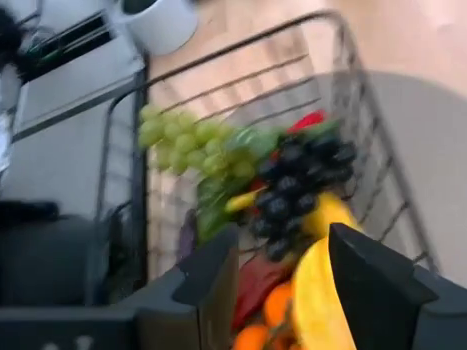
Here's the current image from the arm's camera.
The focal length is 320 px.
Prompt: Camera distance of the basket at (288, 74)? (in cm)
Response: roughly 40.9 centimeters

Prompt: To line the tool tip up with the basket at (288, 74), do you move up or down in the image?
Response: up

